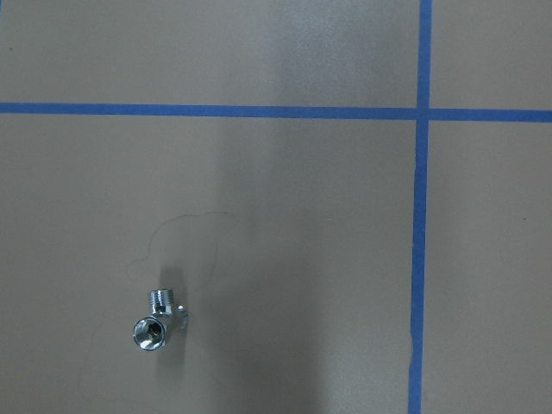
I'd like the distance from the camera to the point at column 97, row 282. Roughly is fine. Spell it out. fourteen inches
How much distance separates the camera from the point at column 486, row 158? Roughly is fine. Spell it out. thirteen inches
Judge whether the point at column 270, row 306 lies more than 8 inches away from the camera. yes
camera to the point at column 210, row 39 distance pls
Roughly is fine. Spell it out. fourteen inches
The point at column 181, row 335 is how far from the camera? Roughly is fine. Spell it out. fourteen inches
what is distance of the point at column 350, row 62 to the camera
Roughly is fine. Spell it out. fourteen inches
Is the point at column 426, row 227 nearer than 30 inches to the camera or not? yes
